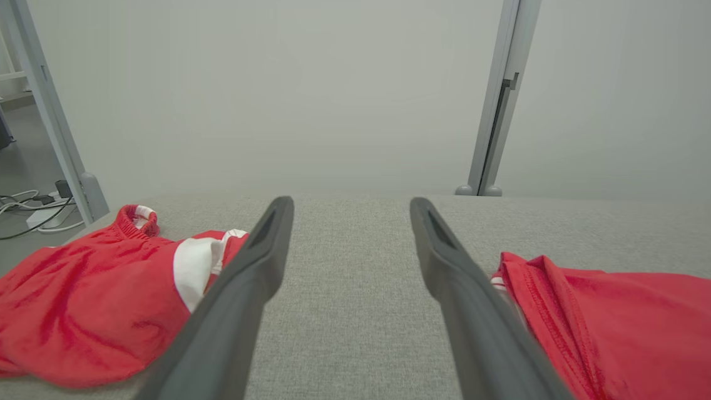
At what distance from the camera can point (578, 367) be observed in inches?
6.86

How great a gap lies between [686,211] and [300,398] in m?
0.573

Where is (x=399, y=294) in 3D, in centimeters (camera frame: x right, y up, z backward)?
(3.9, -8.2, -26.9)

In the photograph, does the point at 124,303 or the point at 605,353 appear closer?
the point at 605,353

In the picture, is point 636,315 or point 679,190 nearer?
point 636,315

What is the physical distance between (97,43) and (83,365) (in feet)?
2.369

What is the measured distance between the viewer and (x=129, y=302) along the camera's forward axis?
198 millimetres

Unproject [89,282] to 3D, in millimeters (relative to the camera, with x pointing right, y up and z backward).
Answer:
(-215, -66, -245)

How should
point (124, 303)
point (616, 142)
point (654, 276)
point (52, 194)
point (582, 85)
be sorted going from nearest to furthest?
point (124, 303), point (654, 276), point (582, 85), point (616, 142), point (52, 194)

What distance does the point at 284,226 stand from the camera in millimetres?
91

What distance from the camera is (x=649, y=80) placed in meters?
0.594

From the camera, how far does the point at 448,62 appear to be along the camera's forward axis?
60.7cm

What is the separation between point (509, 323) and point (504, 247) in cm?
29.3

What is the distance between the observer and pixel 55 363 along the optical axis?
0.197 metres

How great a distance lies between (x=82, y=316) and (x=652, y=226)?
59.7 cm

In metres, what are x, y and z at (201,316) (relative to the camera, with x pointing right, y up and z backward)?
(-0.032, -0.024, -0.065)

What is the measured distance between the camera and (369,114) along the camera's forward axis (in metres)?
0.670

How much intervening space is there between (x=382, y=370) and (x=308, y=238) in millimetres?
166

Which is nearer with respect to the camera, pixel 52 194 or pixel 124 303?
pixel 124 303

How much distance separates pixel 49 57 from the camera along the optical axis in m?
0.645

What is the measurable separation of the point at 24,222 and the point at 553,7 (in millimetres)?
1653

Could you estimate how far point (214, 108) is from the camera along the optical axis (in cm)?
68.4

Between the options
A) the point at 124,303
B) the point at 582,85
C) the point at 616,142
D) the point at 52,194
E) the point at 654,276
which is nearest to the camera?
the point at 124,303
